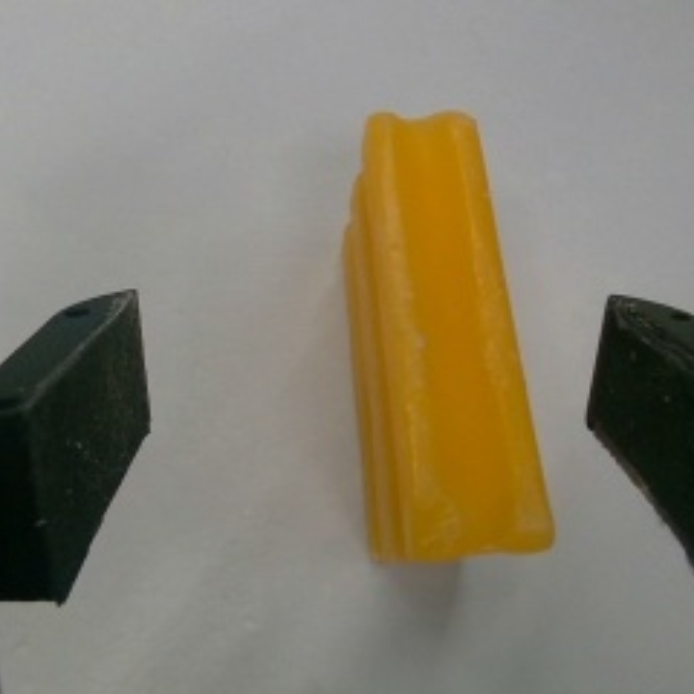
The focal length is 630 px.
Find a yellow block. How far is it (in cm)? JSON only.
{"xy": [458, 507], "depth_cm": 13.3}
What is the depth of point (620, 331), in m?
0.10
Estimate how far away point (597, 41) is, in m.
0.26
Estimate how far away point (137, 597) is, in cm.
17.9
